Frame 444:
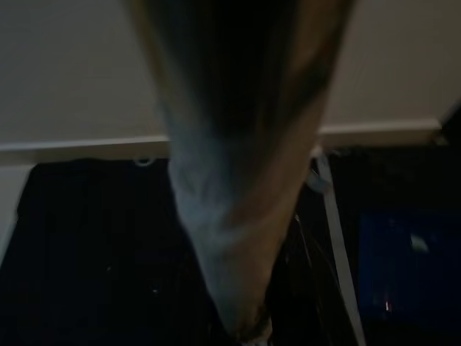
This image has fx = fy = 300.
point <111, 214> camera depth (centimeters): 82.1
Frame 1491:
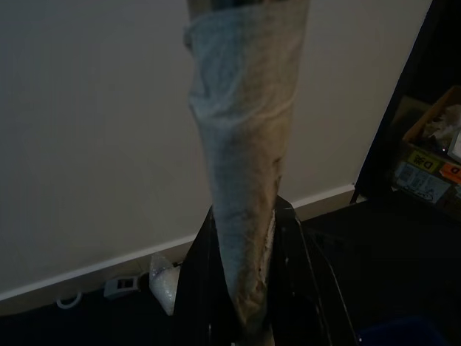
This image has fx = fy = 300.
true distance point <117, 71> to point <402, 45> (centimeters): 54.1
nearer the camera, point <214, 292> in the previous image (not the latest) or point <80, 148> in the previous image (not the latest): point <214, 292> in the previous image (not the latest)
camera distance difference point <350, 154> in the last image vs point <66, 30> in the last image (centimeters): 41.0
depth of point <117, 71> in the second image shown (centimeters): 43.1
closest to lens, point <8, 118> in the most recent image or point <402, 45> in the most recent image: point <8, 118> in the most recent image
